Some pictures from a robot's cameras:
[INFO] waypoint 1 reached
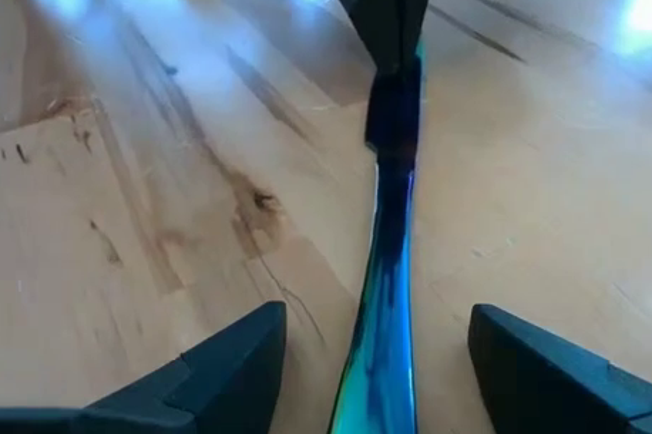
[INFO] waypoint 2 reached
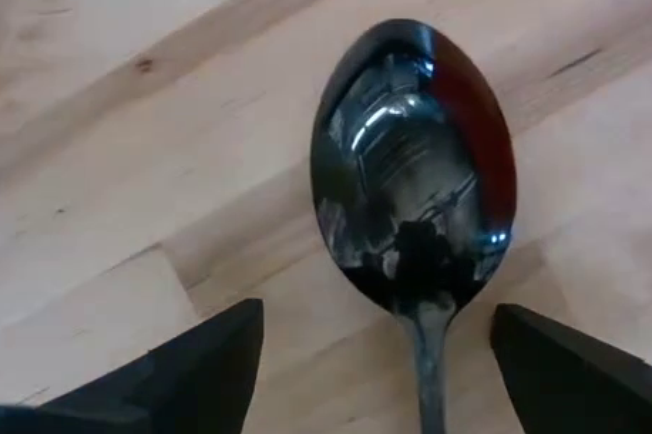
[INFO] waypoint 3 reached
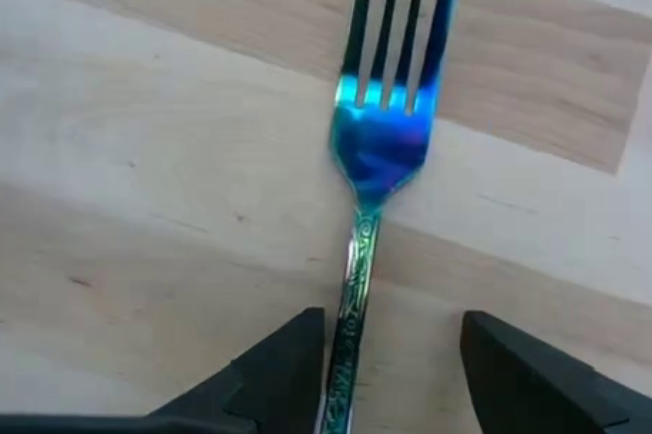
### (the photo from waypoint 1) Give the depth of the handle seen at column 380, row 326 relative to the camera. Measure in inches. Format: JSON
{"estimate_in": 4.5}

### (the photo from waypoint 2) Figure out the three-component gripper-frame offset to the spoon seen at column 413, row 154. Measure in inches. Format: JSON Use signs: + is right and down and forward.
{"right_in": 0.2, "down_in": -1.6, "forward_in": -0.2}

